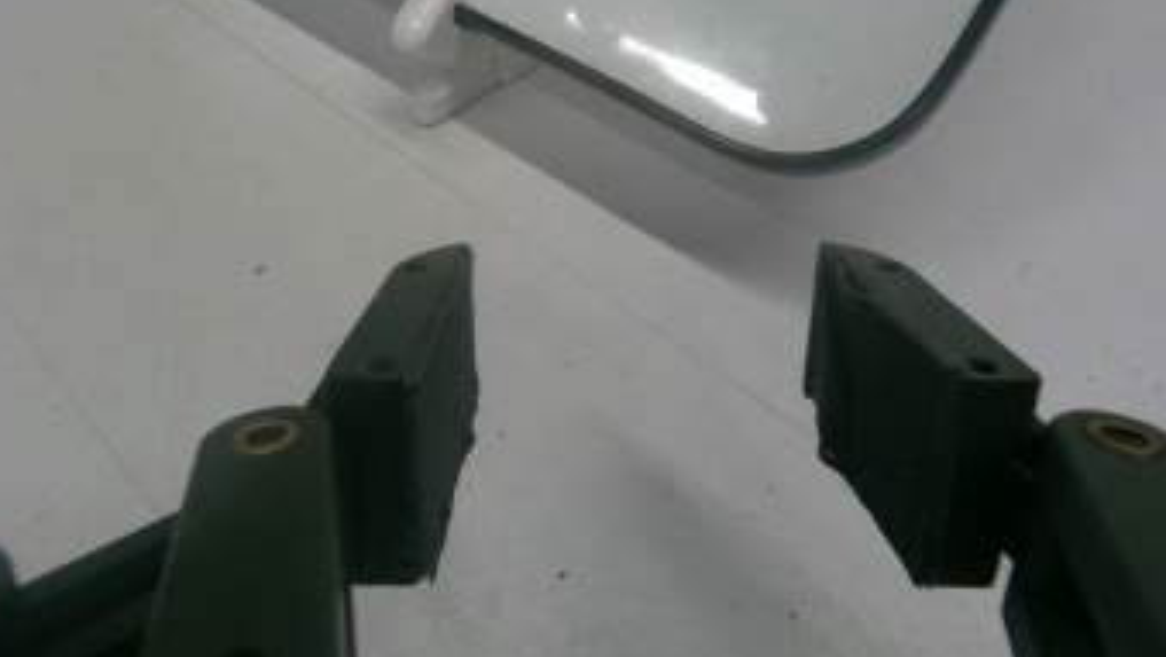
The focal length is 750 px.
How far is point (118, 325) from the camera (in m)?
0.16
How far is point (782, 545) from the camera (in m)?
0.13
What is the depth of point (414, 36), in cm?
18.4
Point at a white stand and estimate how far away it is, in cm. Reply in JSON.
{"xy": [483, 63], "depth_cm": 20.3}
